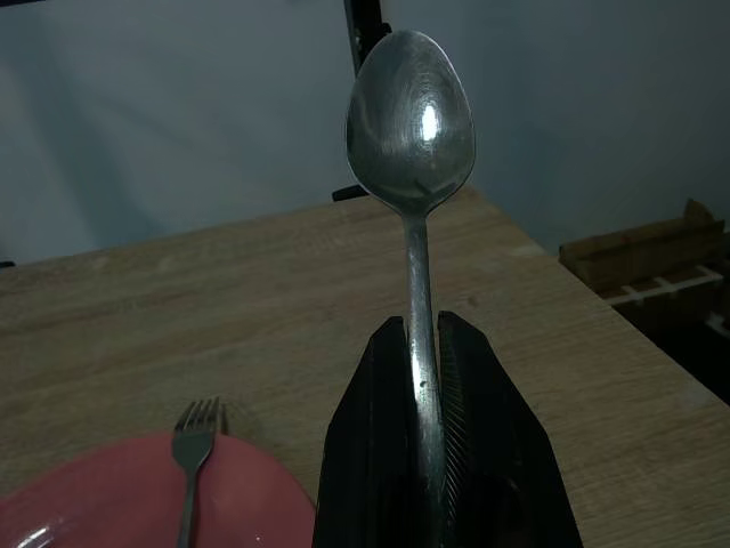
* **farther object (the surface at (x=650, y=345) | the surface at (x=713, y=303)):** surface at (x=713, y=303)
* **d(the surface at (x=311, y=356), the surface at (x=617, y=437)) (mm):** 185
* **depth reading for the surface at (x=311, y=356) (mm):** 315
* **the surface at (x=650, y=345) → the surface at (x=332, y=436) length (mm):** 273
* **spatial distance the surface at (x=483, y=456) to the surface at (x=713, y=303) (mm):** 1305
